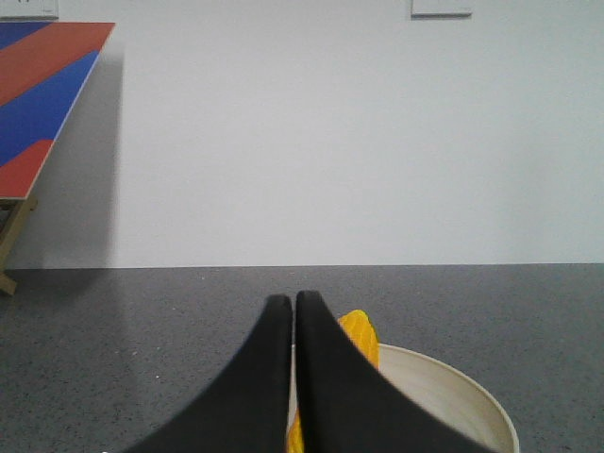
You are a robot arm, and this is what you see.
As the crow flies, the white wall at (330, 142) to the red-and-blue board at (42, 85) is 38.4cm.
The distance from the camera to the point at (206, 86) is 67.2cm.
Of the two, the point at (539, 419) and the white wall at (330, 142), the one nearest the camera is the point at (539, 419).
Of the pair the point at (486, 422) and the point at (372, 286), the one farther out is the point at (372, 286).
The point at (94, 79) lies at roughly 67.0cm from the camera.
